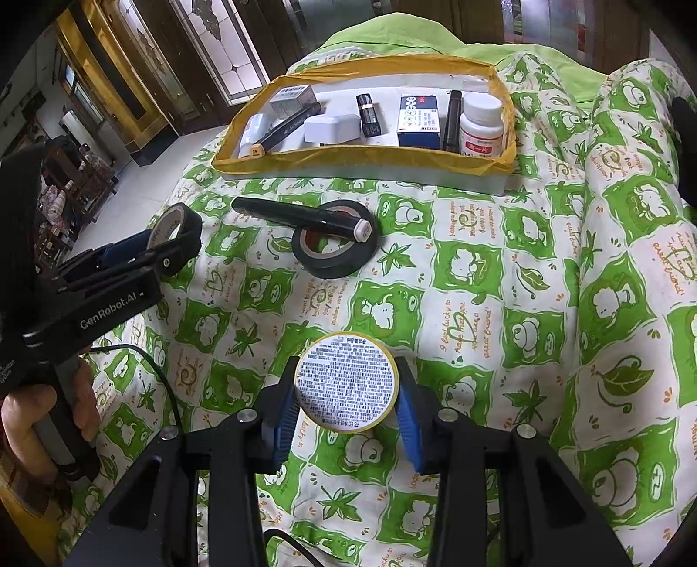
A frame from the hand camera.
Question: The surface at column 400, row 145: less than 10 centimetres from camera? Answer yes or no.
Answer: no

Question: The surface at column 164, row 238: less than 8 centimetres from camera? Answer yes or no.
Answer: no

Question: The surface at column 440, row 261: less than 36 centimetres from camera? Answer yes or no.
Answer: yes

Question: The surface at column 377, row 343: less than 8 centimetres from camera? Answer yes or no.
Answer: no

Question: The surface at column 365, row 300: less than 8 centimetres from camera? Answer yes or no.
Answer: no

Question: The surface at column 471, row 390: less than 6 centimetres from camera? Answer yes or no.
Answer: no

